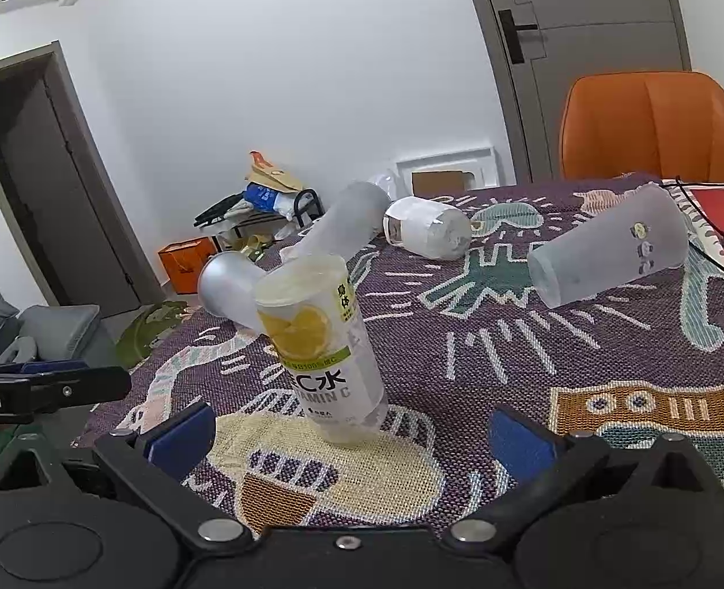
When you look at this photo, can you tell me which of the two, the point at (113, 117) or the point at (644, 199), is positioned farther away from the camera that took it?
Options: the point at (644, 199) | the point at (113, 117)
the point at (113, 117)

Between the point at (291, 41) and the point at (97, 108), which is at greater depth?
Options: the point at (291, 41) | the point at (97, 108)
the point at (97, 108)

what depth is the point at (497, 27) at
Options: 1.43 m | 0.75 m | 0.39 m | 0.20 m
1.43 m

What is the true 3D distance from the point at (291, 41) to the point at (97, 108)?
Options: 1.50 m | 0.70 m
1.50 m

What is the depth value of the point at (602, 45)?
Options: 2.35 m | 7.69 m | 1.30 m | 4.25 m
1.30 m

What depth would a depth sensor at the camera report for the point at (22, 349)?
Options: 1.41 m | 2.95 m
1.41 m

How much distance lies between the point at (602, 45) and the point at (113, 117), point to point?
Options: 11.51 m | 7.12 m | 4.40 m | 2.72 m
2.72 m

